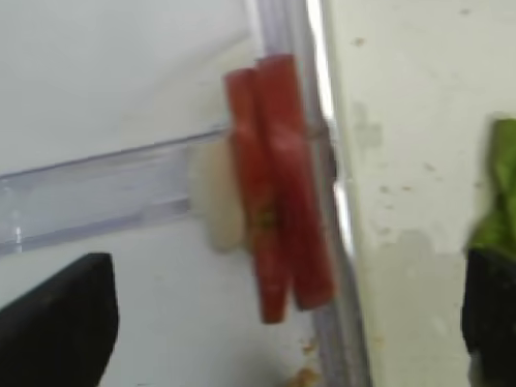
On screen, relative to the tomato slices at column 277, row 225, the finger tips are lower.
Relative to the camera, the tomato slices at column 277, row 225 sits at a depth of 168 mm.
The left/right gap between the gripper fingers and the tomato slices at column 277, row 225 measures 4 mm left.
